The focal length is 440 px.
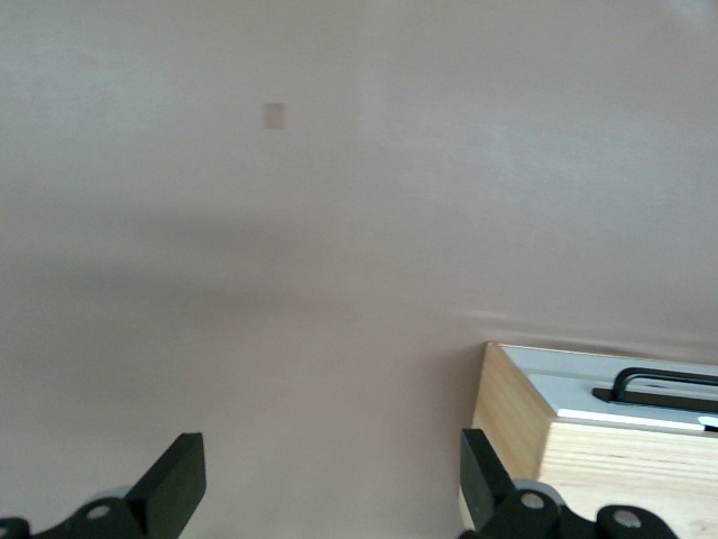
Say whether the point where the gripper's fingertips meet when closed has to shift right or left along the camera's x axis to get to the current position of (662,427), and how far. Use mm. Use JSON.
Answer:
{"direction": "right", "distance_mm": 298}

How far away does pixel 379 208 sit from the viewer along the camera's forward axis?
553 millimetres

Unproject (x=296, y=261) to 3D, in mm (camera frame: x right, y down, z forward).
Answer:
(-85, -17, 566)

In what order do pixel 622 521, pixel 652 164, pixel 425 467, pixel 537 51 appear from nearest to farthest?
pixel 622 521 → pixel 537 51 → pixel 652 164 → pixel 425 467

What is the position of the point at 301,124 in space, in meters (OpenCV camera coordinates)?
(-0.075, -0.183, 0.528)

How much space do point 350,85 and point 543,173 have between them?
263mm

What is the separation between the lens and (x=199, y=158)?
536 millimetres

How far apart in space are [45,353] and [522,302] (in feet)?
2.14

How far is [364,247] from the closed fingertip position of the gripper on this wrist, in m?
0.41

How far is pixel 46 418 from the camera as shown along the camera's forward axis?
24.00 inches

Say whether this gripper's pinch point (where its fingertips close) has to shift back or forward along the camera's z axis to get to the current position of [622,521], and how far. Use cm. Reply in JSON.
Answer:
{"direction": "back", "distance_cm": 7.0}

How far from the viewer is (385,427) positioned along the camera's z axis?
2.038 ft

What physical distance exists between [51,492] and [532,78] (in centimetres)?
87.4

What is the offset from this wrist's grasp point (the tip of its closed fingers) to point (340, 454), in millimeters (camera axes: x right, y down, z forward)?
(-22, 199, 465)

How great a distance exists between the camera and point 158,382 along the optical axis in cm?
60.0

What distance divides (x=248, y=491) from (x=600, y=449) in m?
0.48

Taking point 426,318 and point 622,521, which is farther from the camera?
point 426,318

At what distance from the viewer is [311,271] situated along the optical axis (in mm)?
570

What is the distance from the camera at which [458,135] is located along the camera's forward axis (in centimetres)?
53.4

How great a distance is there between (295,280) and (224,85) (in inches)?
9.89

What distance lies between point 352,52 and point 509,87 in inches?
7.60

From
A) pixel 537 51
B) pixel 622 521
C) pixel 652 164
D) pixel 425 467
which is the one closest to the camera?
pixel 622 521

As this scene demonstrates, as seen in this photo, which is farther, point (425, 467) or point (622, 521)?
point (425, 467)

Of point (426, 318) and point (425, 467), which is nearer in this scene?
point (426, 318)

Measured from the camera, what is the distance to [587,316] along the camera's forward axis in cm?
59.0

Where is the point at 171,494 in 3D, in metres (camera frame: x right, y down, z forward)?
(-0.055, 0.064, 0.125)

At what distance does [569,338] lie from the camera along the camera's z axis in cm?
59.6
